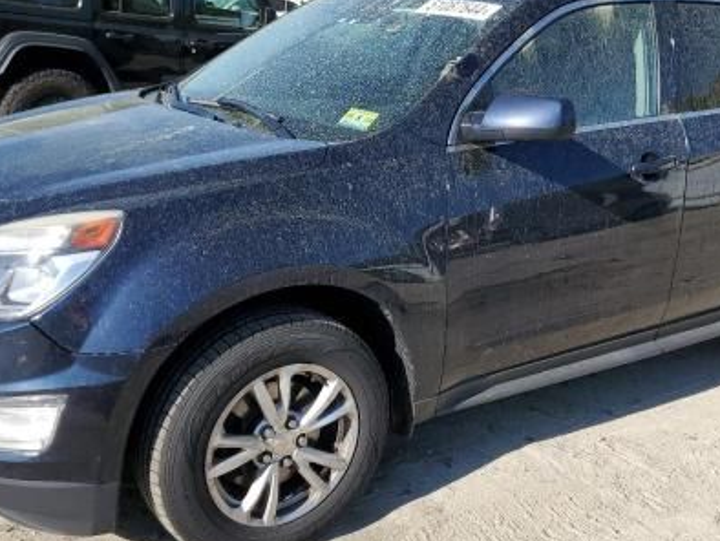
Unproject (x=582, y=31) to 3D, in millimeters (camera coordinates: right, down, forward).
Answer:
(797, -856, 3490)

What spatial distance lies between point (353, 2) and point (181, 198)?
156 cm

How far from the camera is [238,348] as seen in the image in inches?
108

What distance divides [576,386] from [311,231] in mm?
1992

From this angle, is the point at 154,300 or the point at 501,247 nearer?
the point at 154,300

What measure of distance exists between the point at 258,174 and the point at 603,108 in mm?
1386

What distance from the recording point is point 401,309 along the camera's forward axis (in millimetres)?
3025

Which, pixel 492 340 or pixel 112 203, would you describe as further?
pixel 492 340

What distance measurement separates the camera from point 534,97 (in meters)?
3.07

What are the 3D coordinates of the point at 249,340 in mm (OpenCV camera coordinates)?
(-312, 199, 2769)

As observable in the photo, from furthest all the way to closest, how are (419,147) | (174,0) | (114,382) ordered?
(174,0) → (419,147) → (114,382)

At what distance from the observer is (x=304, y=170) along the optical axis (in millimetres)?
2890

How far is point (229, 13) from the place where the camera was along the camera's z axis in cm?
999

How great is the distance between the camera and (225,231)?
2716 millimetres

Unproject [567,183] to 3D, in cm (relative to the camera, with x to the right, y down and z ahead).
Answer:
(71, -30, 334)

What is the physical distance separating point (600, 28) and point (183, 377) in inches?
78.1

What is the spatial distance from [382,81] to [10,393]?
156 cm

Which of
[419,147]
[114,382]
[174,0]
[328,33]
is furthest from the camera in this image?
[174,0]

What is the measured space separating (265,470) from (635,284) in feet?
5.25

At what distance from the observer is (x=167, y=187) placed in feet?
8.96

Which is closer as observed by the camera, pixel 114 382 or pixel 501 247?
pixel 114 382

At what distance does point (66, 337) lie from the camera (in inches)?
99.5

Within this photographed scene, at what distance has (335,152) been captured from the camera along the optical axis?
296 centimetres
